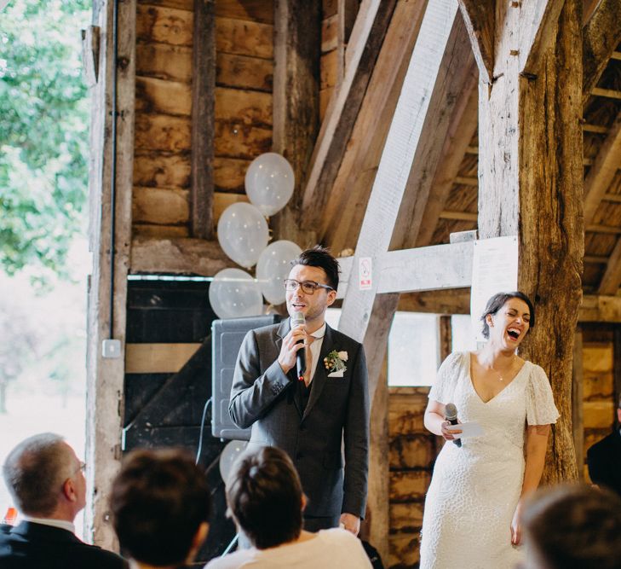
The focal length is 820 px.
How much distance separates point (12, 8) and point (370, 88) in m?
4.89

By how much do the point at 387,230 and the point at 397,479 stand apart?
2305 millimetres

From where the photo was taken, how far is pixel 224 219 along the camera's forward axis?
195 inches

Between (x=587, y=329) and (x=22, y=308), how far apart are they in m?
13.0

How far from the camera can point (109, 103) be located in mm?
5129

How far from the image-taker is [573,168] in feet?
10.9

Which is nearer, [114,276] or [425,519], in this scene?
[425,519]

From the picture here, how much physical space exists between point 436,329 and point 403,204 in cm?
214

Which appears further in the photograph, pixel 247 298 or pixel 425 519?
pixel 247 298

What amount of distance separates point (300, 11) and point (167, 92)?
1051mm

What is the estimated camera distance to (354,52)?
5.05 metres

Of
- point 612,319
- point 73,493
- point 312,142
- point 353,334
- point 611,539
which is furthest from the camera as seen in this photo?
point 612,319

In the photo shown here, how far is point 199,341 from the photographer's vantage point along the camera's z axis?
5.34 metres

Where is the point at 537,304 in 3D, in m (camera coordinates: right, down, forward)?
(0.88, 0.08, 3.21)

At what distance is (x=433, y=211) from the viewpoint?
18.2 ft

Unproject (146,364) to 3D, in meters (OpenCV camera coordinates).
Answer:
(-1.04, 0.51, 5.21)

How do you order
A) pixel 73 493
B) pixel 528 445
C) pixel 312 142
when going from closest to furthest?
pixel 73 493
pixel 528 445
pixel 312 142

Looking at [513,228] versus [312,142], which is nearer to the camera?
[513,228]

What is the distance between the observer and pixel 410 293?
5859 mm

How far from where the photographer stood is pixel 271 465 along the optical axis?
163 cm

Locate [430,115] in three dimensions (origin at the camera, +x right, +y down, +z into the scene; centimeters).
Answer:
(60, -85, 414)

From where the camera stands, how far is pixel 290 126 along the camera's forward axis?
17.9 feet

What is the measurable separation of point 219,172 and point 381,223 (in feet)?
4.79
